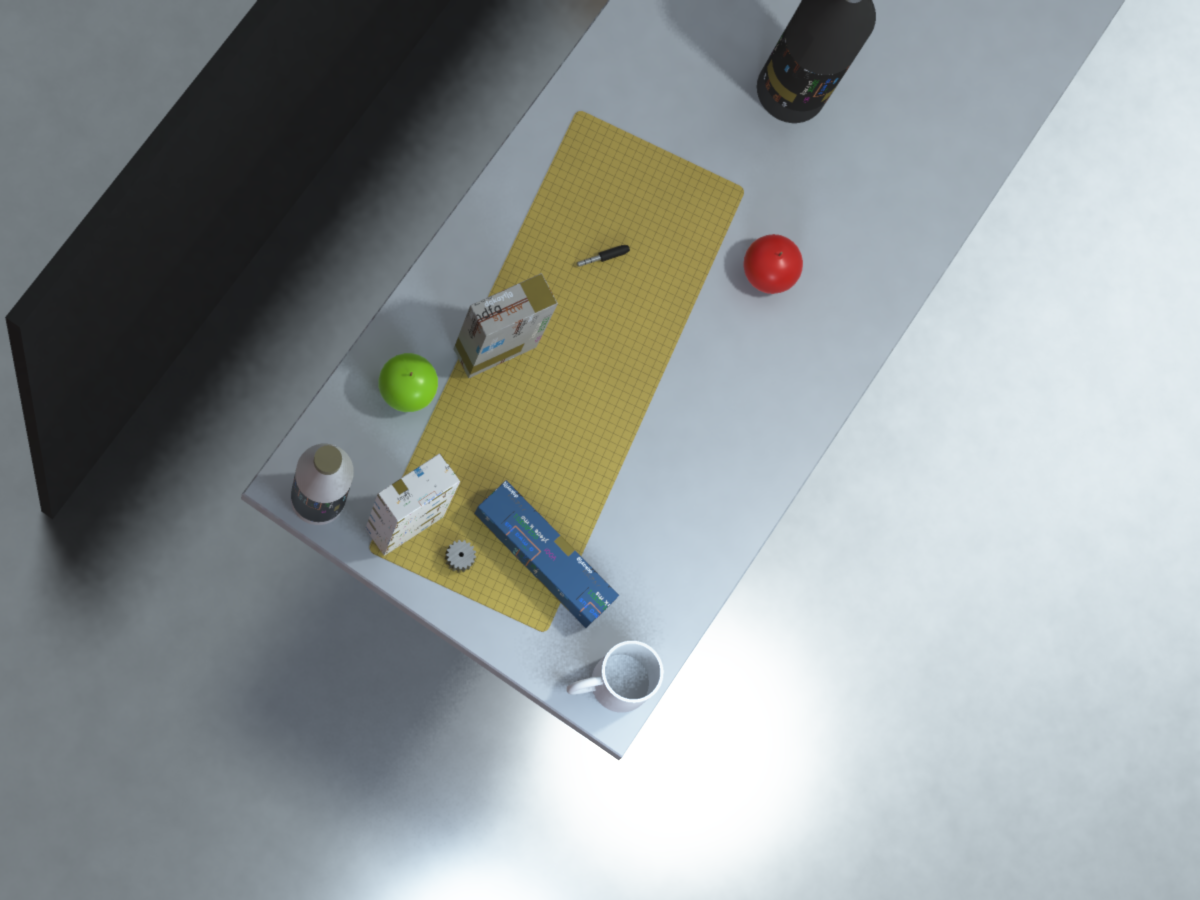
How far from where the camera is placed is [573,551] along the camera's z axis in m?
2.996

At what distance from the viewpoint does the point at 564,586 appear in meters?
2.984

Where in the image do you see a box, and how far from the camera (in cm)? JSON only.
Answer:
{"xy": [546, 554], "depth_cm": 299.0}

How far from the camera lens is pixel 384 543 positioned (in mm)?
2957

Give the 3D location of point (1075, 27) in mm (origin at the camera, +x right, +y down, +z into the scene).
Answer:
(598, -532, 3311)

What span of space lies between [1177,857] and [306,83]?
1.737 meters

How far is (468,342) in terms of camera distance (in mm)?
2990

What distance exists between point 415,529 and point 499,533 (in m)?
0.100

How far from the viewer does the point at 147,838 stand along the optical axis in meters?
3.721

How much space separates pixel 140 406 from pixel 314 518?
98.4 centimetres

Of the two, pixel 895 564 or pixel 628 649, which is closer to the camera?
pixel 628 649

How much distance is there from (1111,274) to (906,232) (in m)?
1.070

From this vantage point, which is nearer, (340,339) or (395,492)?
(395,492)

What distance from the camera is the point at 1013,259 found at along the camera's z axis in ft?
13.643

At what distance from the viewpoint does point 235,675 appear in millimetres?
3798

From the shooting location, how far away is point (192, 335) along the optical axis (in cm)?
390.4

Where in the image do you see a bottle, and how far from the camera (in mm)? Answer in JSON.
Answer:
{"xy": [321, 484], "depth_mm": 2854}

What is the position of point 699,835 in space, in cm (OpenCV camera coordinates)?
(14.6, 56.4, 385.1)

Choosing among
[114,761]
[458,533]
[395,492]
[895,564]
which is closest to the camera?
[395,492]
